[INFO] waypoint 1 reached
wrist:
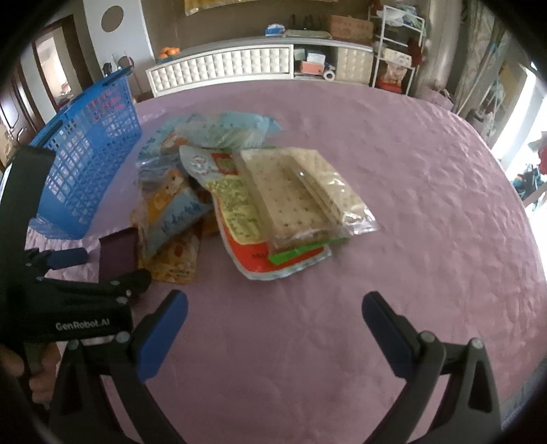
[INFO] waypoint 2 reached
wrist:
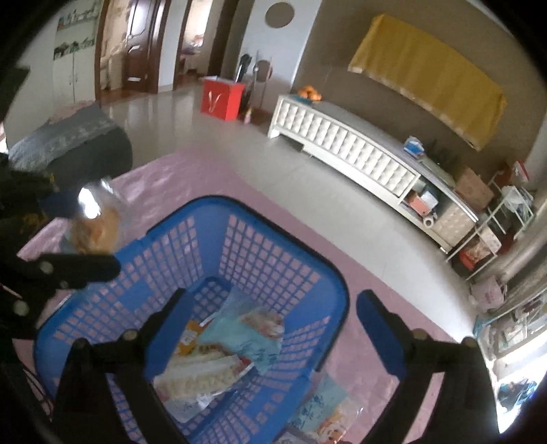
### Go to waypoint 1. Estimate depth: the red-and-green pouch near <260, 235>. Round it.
Somewhere near 0.14 metres.

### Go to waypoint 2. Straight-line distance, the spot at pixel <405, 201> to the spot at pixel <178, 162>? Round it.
I'd say 1.43 metres.

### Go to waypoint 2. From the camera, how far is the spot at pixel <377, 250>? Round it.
The depth is 1.07 metres.

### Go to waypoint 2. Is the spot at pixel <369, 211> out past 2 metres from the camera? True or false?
False

